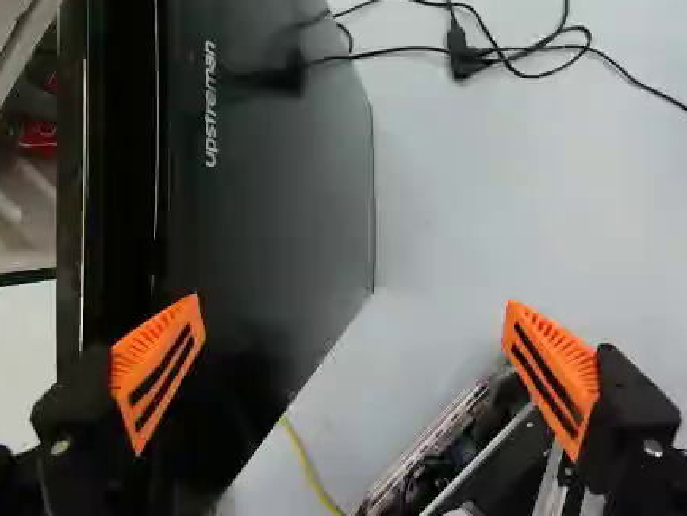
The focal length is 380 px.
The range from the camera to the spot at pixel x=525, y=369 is 16 cm.
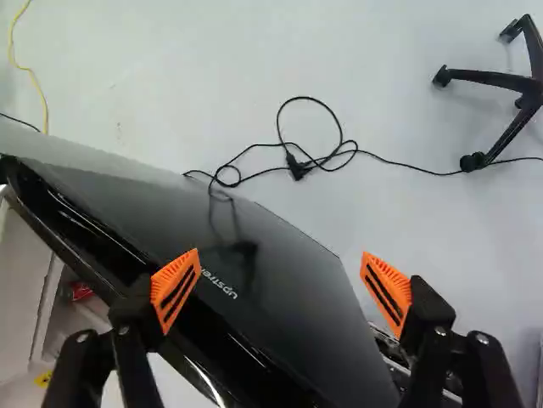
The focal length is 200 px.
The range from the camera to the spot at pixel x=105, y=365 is 11 cm.
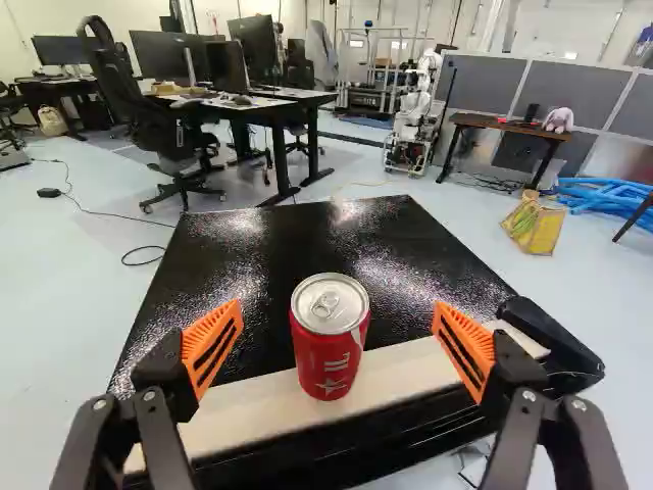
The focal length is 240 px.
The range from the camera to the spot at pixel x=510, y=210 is 233 cm.
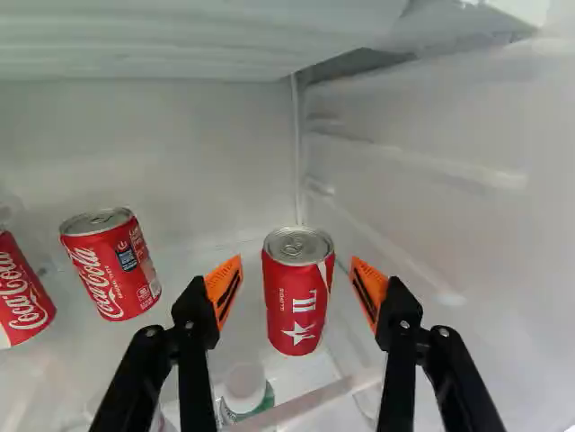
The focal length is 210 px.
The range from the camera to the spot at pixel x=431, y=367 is 11 cm.
